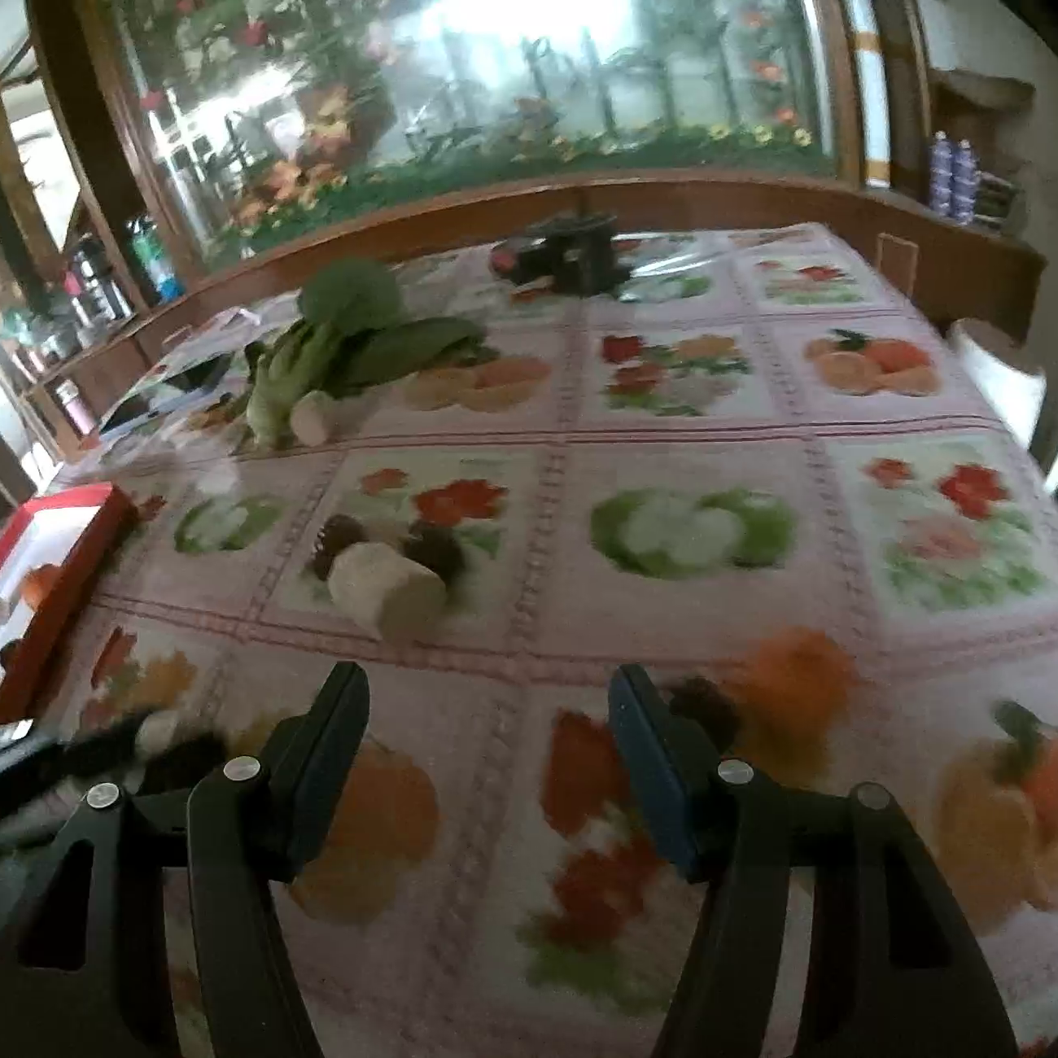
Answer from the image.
- If a push sent the dark fruit at [339, 531] sliding toward the orange at [845, 373], which direction would it head from the camera's viewpoint, left or right?
- right
- To bring the dark fruit at [339, 531] horizontally closer to the orange at [845, 373], is moving it rightward in the image the wrong way?
- no
